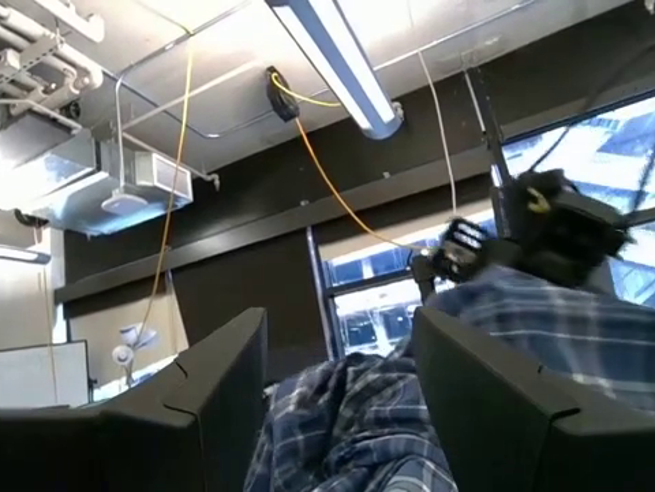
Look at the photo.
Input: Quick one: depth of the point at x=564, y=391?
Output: 2.6 in
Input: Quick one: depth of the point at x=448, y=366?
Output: 3.3 in
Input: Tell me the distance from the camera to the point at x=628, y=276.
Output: 115.2 in
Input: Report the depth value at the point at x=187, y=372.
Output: 2.7 in
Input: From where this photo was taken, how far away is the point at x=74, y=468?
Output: 1.4 in
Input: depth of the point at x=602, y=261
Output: 15.0 in
